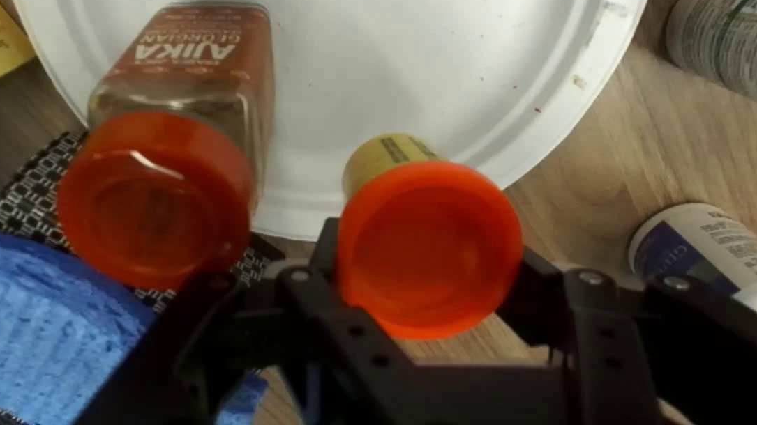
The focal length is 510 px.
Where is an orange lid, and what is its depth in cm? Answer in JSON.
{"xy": [428, 246], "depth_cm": 14.3}
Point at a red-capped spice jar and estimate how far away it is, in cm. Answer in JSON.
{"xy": [155, 199], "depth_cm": 11.4}
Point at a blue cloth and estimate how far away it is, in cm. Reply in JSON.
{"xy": [28, 334], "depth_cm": 16.3}
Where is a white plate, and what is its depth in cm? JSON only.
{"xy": [446, 42], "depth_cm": 20.1}
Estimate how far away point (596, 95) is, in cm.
19.1
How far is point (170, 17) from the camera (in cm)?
17.2
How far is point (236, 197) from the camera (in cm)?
11.7
